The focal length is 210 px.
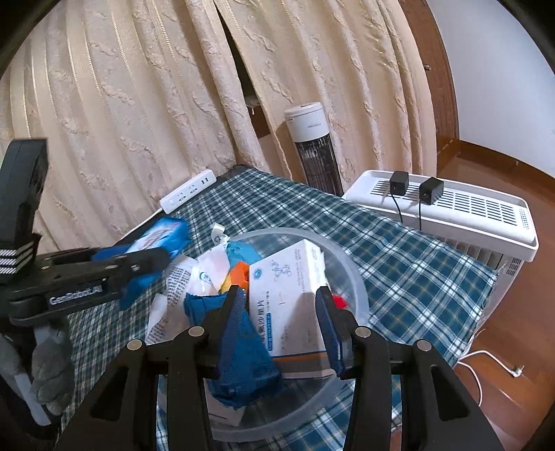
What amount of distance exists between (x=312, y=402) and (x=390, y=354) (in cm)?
6.9

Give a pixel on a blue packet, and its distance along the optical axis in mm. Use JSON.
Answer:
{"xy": [243, 354], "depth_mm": 125}

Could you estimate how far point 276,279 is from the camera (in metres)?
0.164

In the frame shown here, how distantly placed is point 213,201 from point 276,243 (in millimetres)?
308

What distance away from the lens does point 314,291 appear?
140 millimetres

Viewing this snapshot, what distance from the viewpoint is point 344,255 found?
18.6 cm

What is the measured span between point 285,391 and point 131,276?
14.3 centimetres

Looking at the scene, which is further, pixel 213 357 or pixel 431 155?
pixel 431 155

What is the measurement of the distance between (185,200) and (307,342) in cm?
57.6

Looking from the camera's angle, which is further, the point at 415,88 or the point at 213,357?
the point at 415,88

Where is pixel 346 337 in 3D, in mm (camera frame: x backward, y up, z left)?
(-71, -38, -26)

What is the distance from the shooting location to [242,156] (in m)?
0.613

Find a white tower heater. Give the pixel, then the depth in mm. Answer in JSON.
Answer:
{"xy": [316, 146], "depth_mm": 597}

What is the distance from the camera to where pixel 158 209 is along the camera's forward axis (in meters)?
0.592

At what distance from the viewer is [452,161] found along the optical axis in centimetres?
150.1

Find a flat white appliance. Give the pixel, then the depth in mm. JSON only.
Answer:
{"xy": [447, 212], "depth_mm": 364}

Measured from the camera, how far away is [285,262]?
0.166 m

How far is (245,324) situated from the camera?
0.149 metres

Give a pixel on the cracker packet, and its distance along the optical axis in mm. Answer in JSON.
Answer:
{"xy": [156, 239], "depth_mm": 168}

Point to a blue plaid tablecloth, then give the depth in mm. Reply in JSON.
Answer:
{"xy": [399, 257], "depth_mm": 190}

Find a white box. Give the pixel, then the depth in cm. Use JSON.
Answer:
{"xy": [288, 291], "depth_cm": 15.2}

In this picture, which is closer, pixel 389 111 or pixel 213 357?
pixel 213 357

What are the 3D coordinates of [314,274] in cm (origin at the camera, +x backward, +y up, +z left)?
(-14.8, -2.8, -2.6)
